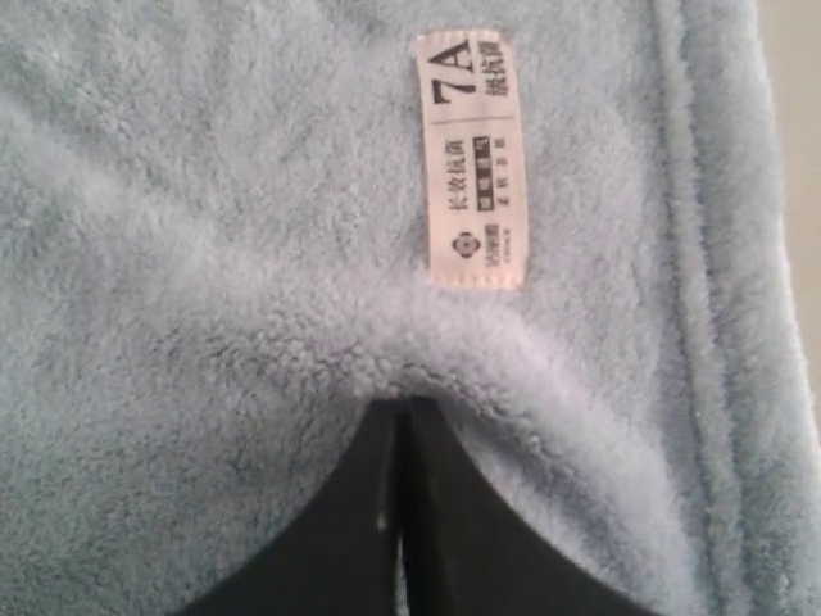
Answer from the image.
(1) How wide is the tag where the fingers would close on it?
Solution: About 1.9 centimeters
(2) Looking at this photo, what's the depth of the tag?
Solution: About 11.9 centimeters
